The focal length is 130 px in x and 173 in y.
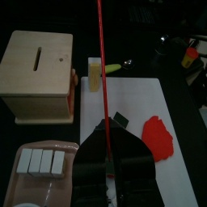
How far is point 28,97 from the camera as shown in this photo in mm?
262

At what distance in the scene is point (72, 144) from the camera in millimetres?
317

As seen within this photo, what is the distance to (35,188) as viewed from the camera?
0.273m

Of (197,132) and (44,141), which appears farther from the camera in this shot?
(197,132)

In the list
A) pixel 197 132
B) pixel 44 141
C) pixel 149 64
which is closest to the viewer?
pixel 44 141

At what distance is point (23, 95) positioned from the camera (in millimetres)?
255

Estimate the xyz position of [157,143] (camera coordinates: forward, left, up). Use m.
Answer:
(0.342, -0.144, -0.079)

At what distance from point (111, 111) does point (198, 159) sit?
261 mm

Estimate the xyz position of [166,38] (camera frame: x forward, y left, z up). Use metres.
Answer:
(0.448, -0.222, 0.177)

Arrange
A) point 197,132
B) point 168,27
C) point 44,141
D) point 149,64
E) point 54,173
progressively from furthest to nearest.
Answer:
point 168,27 → point 149,64 → point 197,132 → point 44,141 → point 54,173

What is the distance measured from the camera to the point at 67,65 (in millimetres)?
289

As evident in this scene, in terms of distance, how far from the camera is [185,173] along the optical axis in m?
0.325

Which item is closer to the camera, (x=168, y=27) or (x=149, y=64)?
(x=149, y=64)

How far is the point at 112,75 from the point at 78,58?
0.426 ft

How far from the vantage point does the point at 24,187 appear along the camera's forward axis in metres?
0.272

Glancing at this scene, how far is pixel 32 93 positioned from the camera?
252 mm

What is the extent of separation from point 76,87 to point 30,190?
231 millimetres

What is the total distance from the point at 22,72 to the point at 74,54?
21.7 centimetres

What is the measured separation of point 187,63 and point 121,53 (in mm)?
475

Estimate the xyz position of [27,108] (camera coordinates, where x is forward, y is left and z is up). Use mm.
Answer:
(294, 179, -7)

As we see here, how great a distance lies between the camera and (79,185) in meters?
0.070

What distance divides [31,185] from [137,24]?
0.576m

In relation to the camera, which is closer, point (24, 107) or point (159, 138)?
point (24, 107)
